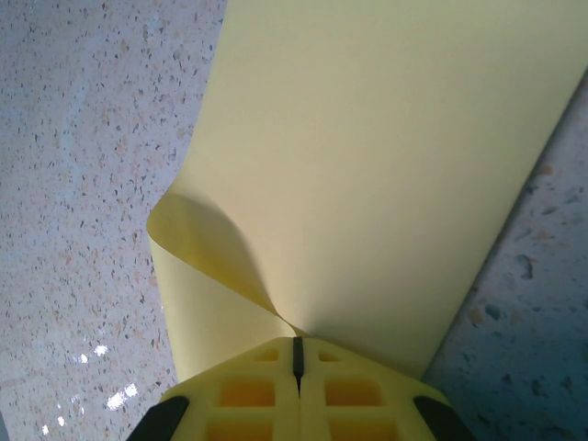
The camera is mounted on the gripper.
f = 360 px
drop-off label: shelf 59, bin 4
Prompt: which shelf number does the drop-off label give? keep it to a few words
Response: shelf 59

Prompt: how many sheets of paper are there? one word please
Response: one

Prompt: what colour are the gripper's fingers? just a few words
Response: they're yellow

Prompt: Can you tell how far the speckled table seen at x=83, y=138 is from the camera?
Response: Around 16.9 centimeters.

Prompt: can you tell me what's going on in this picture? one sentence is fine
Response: a yellow gripper is at the edge of a pale yellow sheet of paper with a folded-over part, lying on a speckled surface.

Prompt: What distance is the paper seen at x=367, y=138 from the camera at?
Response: Around 8.3 centimeters.

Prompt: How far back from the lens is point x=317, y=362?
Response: 7.5 centimeters.

